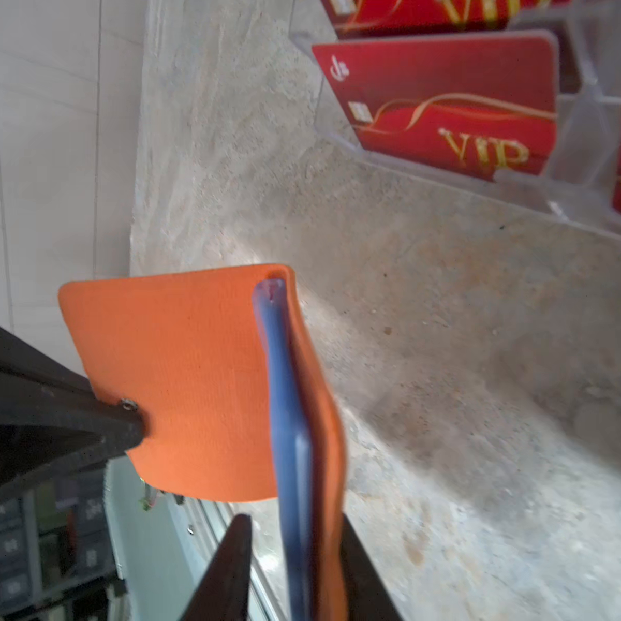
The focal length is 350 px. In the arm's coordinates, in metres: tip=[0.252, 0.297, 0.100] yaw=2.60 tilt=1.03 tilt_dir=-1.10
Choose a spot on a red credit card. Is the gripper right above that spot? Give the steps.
Red credit card: pixel (447, 102)
Where the gripper would land: (449, 463)
Error right in the picture ≈ 0.022 m
Error up in the picture ≈ 0.116 m
Picture right, in the arm's axes = (cos(yaw), sin(yaw)) = (cos(2.60), sin(2.60)) = (-0.857, 0.516)
Picture up, in the arm's axes = (-sin(yaw), cos(yaw)) = (-0.516, -0.857)
Move = error right × picture right + error up × picture up = 0.022 × (-0.857, 0.516) + 0.116 × (-0.516, -0.857) = (-0.079, -0.088) m
Goal = tip + move = (0.252, 0.297) + (-0.079, -0.088) = (0.173, 0.209) m
Length of the move = √((-0.079)² + (-0.088)²) = 0.118 m
Lined up (within 0.02 m)? 0.118 ≥ 0.02, so no
